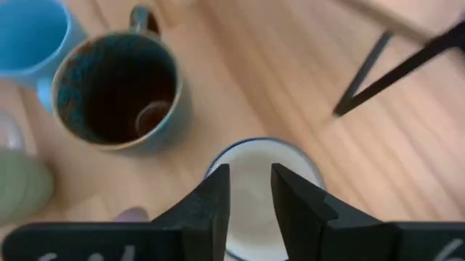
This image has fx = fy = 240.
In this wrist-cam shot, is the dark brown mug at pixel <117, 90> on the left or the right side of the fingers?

Left

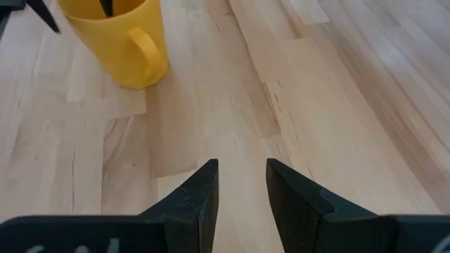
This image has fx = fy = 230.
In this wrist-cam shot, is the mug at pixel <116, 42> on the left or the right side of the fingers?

Left

